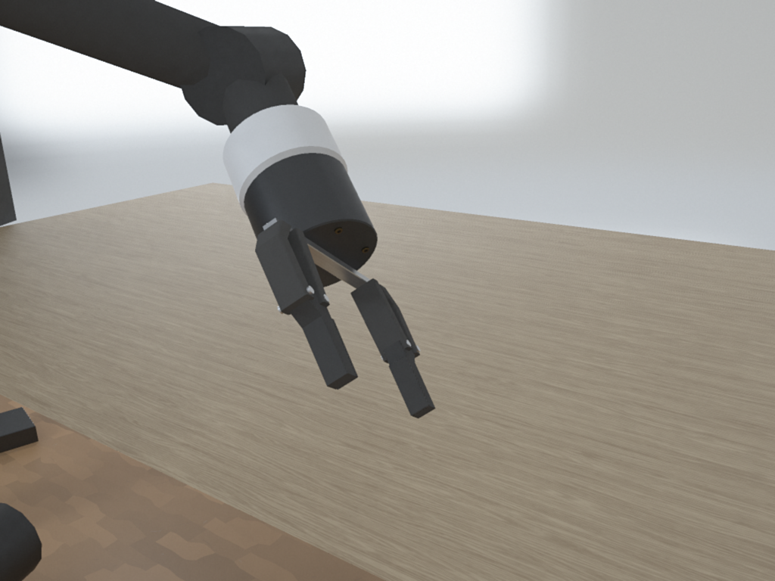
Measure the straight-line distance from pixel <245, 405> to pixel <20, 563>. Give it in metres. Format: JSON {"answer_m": 2.09}
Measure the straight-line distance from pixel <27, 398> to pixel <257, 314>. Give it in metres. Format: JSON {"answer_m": 1.08}
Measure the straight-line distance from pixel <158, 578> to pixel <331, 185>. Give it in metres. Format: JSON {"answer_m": 0.49}
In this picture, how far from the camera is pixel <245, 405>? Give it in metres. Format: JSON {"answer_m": 2.63}
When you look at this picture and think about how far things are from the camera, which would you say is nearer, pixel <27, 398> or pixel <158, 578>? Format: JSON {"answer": "pixel <158, 578>"}
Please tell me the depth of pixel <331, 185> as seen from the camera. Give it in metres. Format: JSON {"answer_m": 0.45}
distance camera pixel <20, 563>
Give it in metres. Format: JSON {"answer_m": 0.57}
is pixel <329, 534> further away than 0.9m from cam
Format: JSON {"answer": true}
